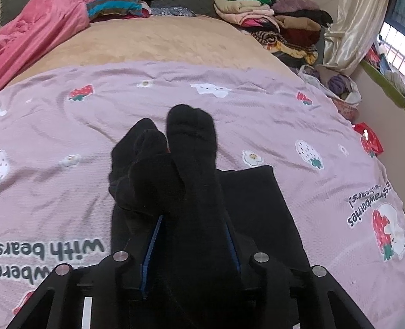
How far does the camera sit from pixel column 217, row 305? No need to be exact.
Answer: 7 centimetres.
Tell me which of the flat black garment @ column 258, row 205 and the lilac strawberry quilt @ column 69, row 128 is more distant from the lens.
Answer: The lilac strawberry quilt.
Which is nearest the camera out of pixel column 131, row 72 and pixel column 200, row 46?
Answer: Pixel column 131, row 72.
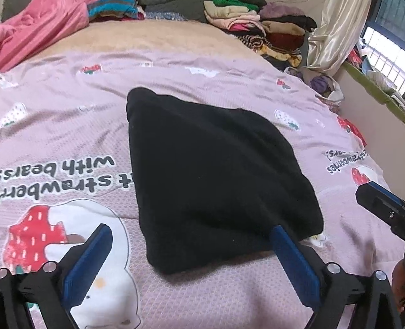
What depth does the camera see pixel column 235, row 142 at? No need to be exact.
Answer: 23 centimetres.
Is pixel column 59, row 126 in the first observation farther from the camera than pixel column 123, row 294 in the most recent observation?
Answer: Yes.
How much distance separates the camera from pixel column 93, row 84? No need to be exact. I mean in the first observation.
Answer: 38 centimetres.
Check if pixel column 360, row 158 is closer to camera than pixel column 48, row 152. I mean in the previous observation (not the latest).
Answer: No.
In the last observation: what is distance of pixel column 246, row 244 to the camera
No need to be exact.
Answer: 17 centimetres.
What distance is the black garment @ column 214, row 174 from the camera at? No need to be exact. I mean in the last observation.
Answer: 18 centimetres.
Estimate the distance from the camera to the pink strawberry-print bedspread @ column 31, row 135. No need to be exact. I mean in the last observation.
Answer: 21 centimetres.
